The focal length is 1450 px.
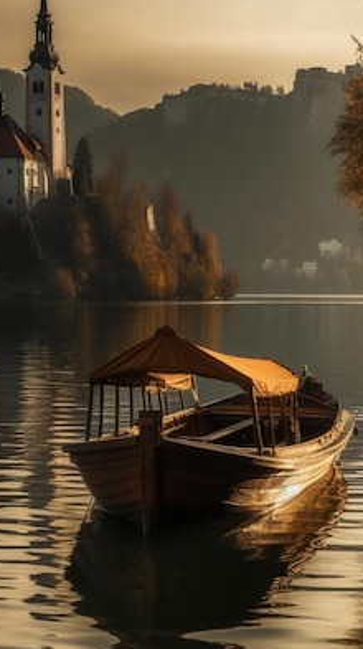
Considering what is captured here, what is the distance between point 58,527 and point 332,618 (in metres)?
7.78

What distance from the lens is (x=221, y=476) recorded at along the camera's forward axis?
953 inches

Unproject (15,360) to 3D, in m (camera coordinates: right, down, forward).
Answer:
(-7.99, 1.75, 70.02)

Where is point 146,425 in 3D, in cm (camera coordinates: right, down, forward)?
(-56, 159, 2289)

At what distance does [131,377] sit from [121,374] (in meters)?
1.37

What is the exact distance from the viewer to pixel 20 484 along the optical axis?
28.1m

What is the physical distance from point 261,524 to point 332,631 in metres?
9.14

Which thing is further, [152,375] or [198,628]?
[152,375]

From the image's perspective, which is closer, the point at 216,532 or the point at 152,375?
the point at 216,532

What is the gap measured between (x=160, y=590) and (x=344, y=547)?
4183 mm

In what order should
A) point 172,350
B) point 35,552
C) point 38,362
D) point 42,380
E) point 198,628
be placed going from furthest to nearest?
point 38,362
point 42,380
point 172,350
point 35,552
point 198,628

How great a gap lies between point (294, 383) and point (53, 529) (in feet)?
25.1

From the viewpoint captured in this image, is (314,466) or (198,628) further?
(314,466)

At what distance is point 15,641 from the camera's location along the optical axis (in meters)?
15.0

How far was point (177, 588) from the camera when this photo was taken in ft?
61.8

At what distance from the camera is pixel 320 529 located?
23.8 m

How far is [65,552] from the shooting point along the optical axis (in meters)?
21.0

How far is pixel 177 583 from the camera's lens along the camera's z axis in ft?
63.0

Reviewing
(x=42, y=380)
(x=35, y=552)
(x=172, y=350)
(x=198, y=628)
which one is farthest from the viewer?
(x=42, y=380)

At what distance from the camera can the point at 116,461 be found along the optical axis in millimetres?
23487

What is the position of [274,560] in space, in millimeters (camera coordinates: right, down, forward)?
(1345, 3400, 20812)

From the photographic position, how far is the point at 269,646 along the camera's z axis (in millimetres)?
15028

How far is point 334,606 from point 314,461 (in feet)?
36.4
